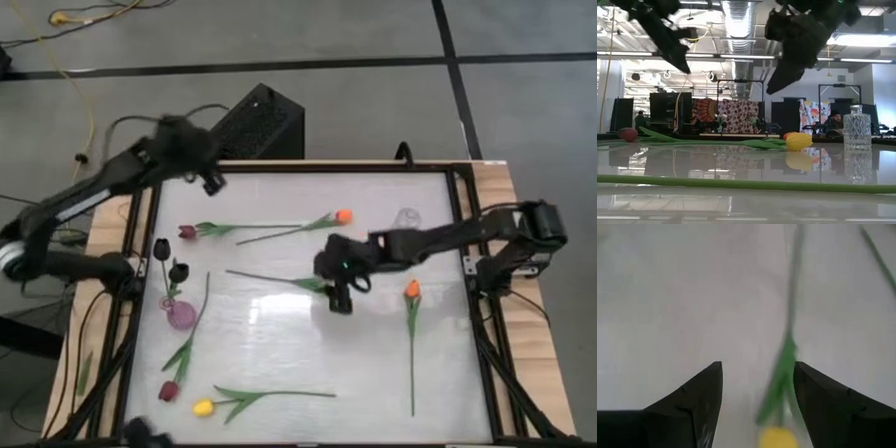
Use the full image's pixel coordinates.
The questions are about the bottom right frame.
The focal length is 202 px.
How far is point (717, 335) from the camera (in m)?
0.231
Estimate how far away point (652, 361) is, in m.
0.223
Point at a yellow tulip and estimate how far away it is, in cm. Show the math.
Pixel: (774, 437)
Endpoints: (759, 436), (795, 436)
Apparent span = 795 − 759 = 36 px
Actual span ≈ 3.2 cm
Depth = focal length × actual span / apparent span = 202 × 3.2 / 36 = 18.0 cm
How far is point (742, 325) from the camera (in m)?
0.234
